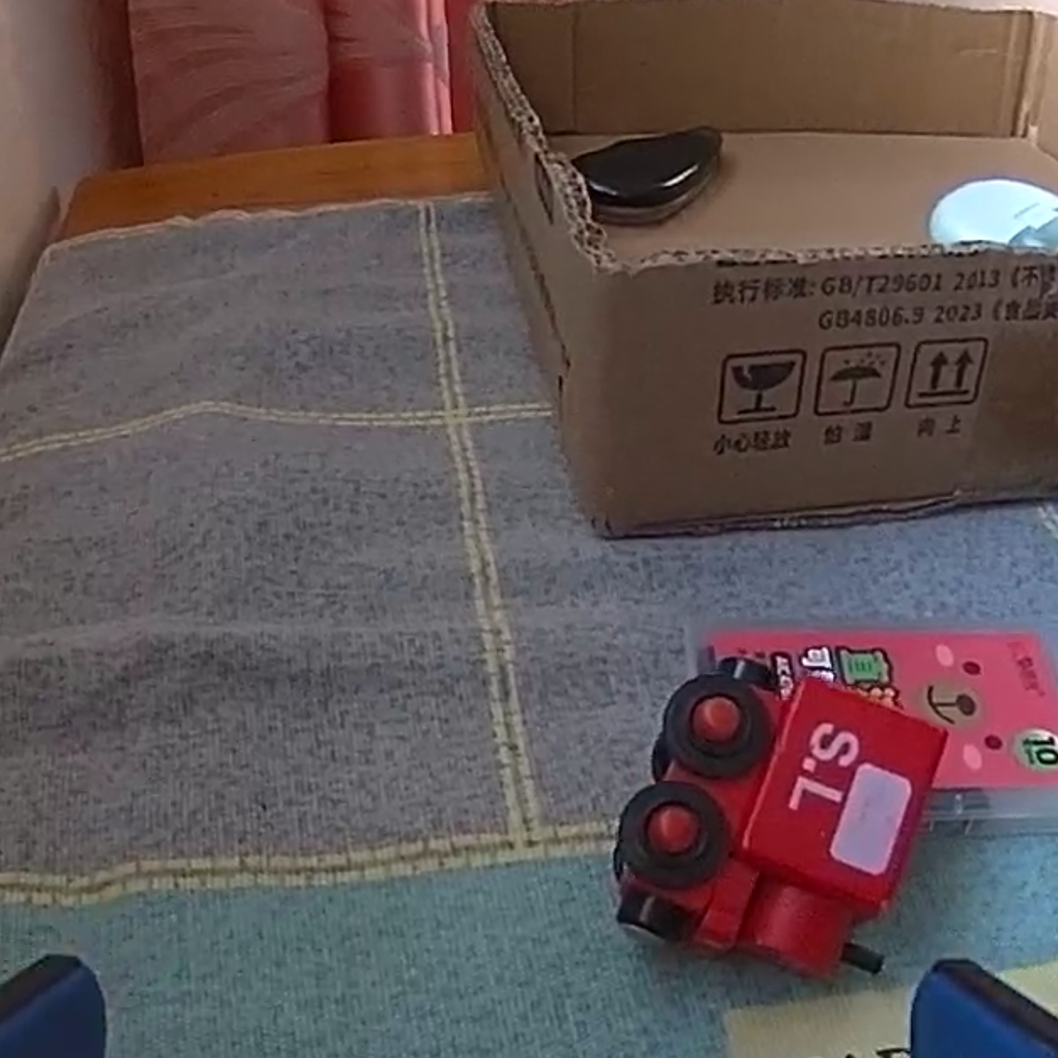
* **farther of the cardboard box and the red toy train @ x=771, y=830:** the cardboard box
* **the red toy train @ x=771, y=830 width across:** 5 cm
* **the cardboard box @ x=779, y=349 → the red toy train @ x=771, y=830 length:** 12 cm
